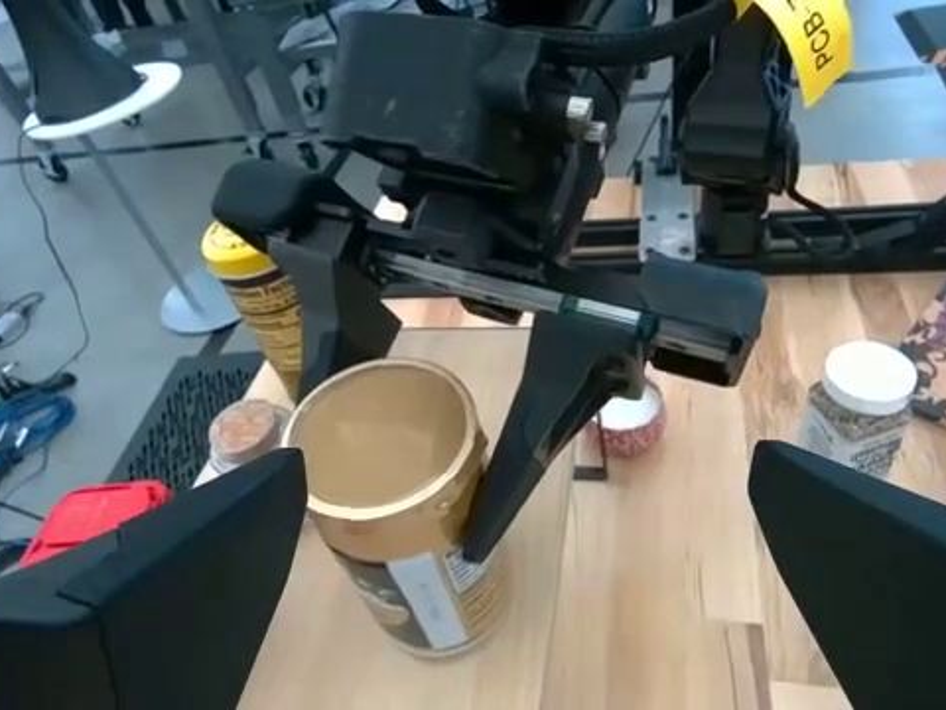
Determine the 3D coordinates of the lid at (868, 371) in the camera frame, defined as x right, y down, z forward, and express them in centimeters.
(21.5, 0.6, 35.3)
